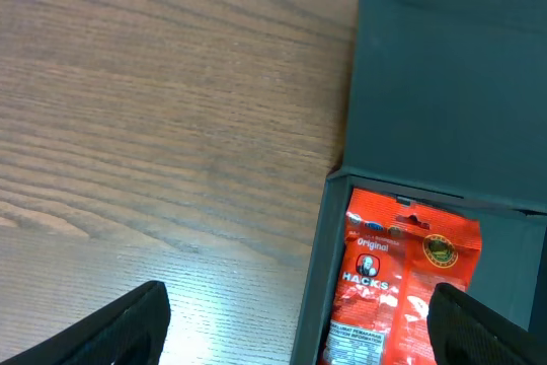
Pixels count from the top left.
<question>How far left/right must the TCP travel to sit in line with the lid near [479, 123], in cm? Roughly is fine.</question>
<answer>13 cm to the right.</answer>
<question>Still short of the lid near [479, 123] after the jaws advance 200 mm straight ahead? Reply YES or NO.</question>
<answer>NO.</answer>
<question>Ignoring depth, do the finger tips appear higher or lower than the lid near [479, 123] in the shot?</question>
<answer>Lower.</answer>
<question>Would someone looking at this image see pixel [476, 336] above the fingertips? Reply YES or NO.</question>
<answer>NO.</answer>
